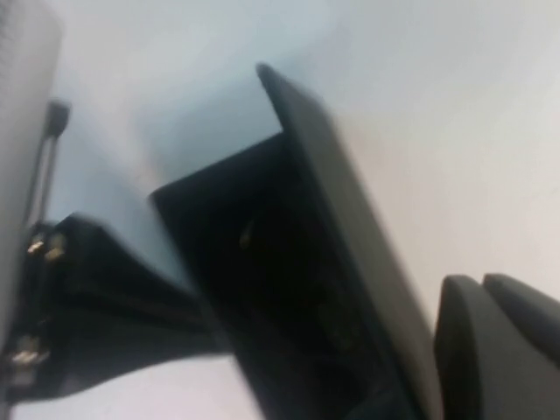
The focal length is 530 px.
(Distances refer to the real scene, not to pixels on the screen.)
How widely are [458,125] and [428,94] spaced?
0.016 meters

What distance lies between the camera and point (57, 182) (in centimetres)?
24.6

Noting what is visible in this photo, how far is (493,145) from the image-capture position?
200 mm

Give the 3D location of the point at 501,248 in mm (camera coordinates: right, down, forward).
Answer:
(85, 10, 202)

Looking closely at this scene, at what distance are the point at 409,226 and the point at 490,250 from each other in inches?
1.23

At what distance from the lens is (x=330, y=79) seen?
0.683 ft

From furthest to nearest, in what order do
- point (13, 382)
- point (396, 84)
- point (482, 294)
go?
point (396, 84) → point (13, 382) → point (482, 294)

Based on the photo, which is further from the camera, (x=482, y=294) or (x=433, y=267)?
(x=433, y=267)

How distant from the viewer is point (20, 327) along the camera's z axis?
143mm

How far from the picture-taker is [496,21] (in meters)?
0.196

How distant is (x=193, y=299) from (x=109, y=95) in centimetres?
10.4

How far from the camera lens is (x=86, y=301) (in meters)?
0.155

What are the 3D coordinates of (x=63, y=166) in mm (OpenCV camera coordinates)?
(-99, -25, 245)

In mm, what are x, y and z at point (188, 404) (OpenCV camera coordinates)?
(-38, 78, 226)

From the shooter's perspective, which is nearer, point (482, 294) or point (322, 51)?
point (482, 294)

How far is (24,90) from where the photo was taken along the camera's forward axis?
111 millimetres

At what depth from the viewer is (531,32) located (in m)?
0.194

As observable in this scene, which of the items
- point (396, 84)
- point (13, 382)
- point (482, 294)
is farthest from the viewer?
point (396, 84)

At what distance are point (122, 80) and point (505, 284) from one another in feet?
0.608

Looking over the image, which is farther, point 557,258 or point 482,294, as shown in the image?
point 557,258

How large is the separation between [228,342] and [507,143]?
0.419 feet

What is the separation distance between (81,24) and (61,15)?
0.012 m

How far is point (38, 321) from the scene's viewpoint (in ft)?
0.476
